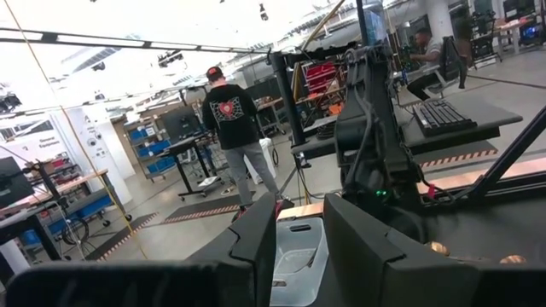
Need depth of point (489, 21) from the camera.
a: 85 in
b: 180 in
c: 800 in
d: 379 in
b
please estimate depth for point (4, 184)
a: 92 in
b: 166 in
a
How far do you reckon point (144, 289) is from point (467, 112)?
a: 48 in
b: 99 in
a
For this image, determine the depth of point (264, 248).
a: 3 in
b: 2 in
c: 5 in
a
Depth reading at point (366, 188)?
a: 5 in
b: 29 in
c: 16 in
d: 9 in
c
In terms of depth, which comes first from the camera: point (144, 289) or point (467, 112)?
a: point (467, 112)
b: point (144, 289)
b
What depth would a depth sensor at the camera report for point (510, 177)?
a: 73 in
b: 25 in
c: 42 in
b
